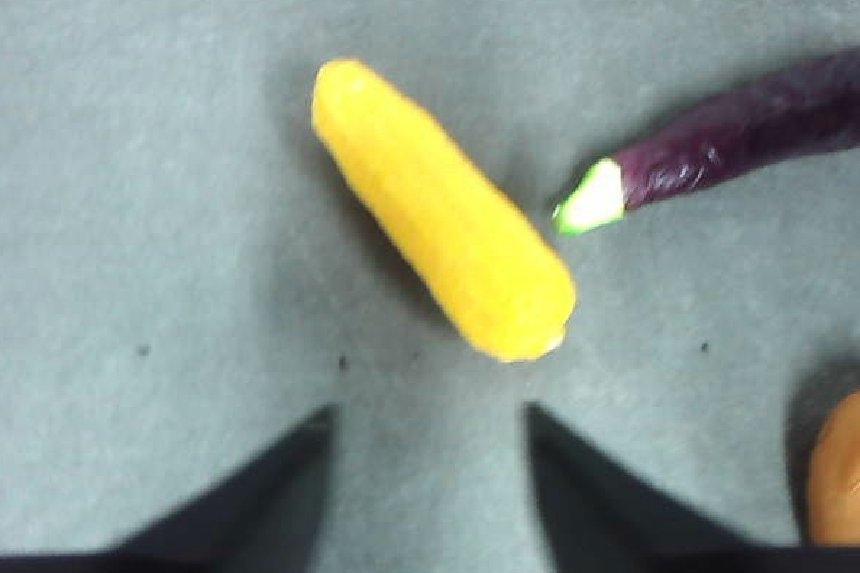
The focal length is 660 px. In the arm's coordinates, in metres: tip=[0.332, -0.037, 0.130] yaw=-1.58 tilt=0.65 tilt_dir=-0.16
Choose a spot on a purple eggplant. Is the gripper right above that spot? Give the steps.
Purple eggplant: at (820, 106)
Where the gripper would land: (395, 453)
Error right in the image ≈ 0.164 m
Error up in the image ≈ 0.132 m
Image right, in the arm's axes = (cos(yaw), sin(yaw)) = (cos(-1.58), sin(-1.58)) = (-0.009, -1.000)
Image up, in the arm's axes = (-sin(yaw), cos(yaw)) = (1.000, -0.009)
Move = error right × image right + error up × image up = 0.164 × (-0.009, -1.000) + 0.132 × (1.000, -0.009) = (0.131, -0.165) m
New position = tip + move = (0.332, -0.037) + (0.131, -0.165) = (0.463, -0.202) m
Distance to move = √(0.131² + (-0.165)²) = 0.211 m
Lined up (within 0.02 m)? 0.211 ≥ 0.02, so no
